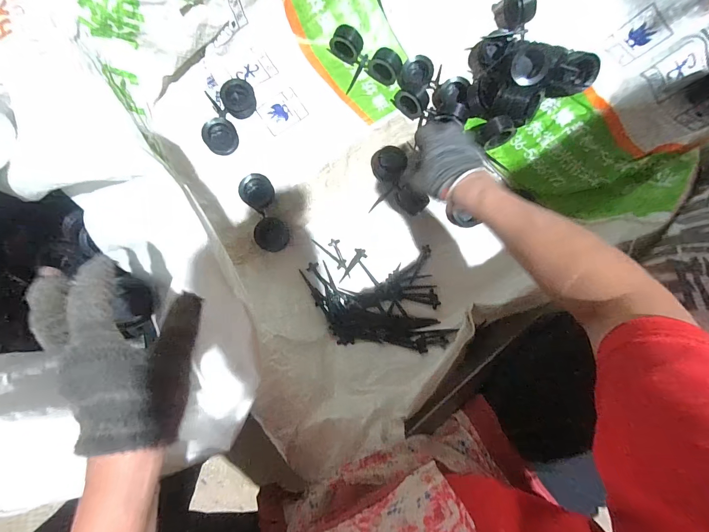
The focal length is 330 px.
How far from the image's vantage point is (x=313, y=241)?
61.1 cm

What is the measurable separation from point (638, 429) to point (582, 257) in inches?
5.80

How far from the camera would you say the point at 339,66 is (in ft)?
2.087

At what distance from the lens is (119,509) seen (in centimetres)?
20.9

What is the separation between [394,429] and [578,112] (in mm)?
587

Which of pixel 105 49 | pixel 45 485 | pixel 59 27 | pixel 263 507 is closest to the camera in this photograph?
pixel 45 485

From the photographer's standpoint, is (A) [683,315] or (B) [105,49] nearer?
(A) [683,315]

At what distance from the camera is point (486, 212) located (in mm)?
370

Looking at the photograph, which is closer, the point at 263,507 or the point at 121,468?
the point at 121,468

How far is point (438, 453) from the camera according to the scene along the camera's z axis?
15.63 inches

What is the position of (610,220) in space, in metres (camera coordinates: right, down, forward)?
(0.374, -0.067, 0.487)

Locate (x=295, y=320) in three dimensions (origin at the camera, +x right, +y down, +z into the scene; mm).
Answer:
(-97, 91, 553)

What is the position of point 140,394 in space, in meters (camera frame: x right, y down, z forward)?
(-0.138, 0.083, 0.215)

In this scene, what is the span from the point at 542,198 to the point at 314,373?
0.491 meters

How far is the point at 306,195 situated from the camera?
0.620m

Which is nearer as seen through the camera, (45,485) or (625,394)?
(625,394)

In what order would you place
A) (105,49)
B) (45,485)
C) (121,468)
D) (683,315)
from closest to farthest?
(121,468)
(683,315)
(45,485)
(105,49)

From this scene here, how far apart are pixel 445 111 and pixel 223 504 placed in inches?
33.56

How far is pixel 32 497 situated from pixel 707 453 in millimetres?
492

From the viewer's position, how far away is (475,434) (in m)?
0.408

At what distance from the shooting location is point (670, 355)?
21.5 cm

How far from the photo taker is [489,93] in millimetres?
581

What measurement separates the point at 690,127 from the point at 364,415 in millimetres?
657
